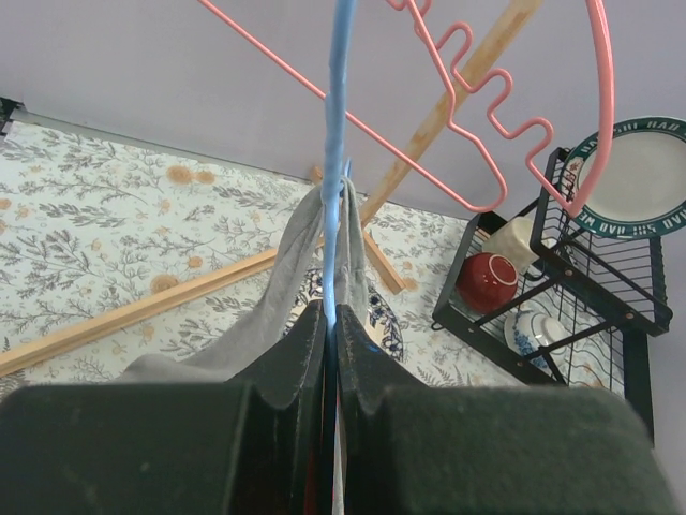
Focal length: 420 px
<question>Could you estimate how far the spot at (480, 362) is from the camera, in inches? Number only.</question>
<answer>27.9</answer>
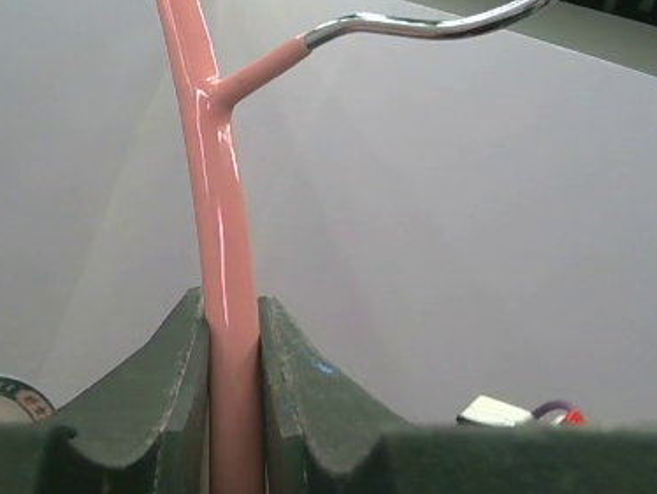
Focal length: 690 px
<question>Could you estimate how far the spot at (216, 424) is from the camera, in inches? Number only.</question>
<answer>4.3</answer>
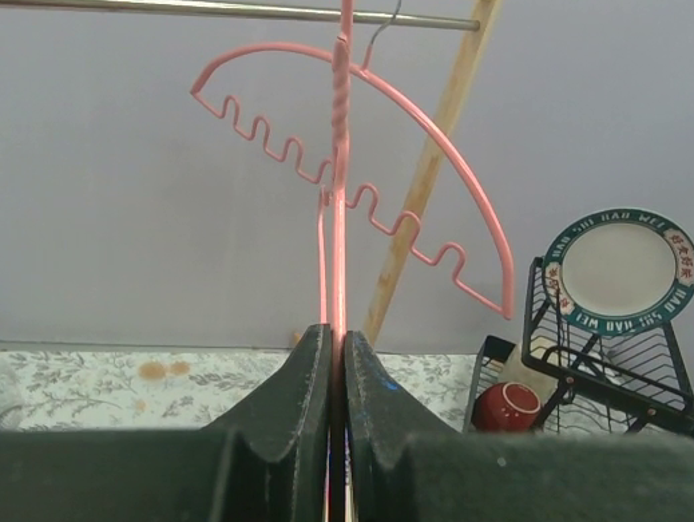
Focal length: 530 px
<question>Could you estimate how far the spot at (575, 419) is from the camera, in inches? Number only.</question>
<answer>34.5</answer>
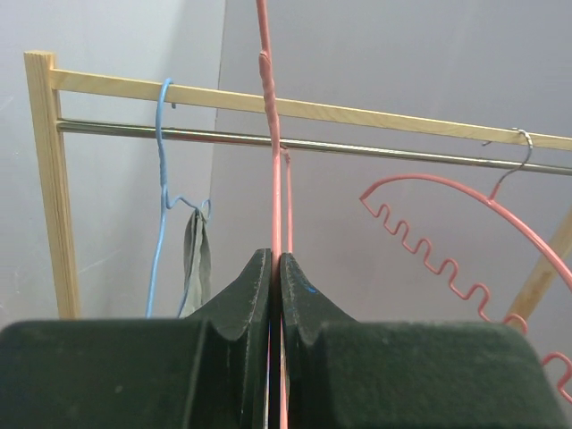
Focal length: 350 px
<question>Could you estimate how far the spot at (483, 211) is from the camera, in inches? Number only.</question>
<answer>24.0</answer>
